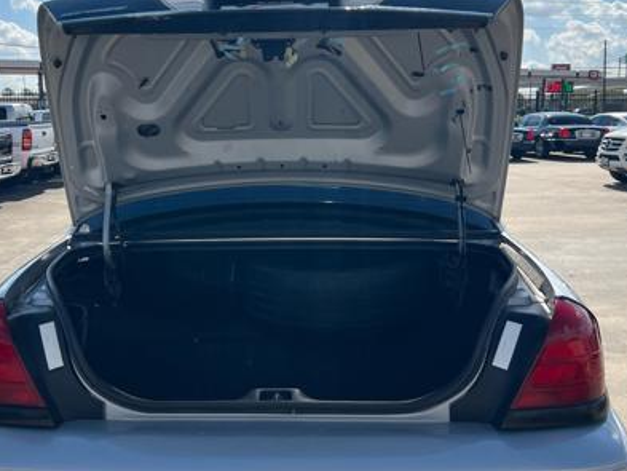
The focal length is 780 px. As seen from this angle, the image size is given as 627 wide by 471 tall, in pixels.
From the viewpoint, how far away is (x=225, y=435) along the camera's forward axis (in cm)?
204

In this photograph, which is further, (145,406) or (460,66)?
(460,66)

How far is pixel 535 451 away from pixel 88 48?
6.13ft

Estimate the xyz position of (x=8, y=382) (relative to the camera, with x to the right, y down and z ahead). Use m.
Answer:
(-0.85, 0.41, 2.13)

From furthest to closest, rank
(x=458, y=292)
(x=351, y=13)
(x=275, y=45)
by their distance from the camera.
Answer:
(x=458, y=292) > (x=275, y=45) > (x=351, y=13)

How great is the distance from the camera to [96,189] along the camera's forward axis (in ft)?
9.84

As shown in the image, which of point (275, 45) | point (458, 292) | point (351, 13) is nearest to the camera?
point (351, 13)

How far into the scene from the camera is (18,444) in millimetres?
2009

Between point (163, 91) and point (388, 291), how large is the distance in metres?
1.23

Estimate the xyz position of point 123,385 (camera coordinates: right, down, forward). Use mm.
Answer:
(-676, 534, 2756)

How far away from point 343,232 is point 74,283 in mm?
1061

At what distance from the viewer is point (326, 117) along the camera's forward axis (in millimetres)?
2967

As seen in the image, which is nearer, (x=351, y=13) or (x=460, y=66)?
(x=351, y=13)

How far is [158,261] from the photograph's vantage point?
125 inches

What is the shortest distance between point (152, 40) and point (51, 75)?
0.37 metres

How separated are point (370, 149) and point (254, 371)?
962 mm

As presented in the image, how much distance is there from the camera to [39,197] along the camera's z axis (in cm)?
1506

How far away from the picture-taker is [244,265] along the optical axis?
10.6 feet

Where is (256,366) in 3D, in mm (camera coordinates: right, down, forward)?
(-223, 504, 3013)

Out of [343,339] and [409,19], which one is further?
[343,339]

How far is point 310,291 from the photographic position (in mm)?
3230

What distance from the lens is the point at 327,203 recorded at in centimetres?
309

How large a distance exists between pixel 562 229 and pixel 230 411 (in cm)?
926
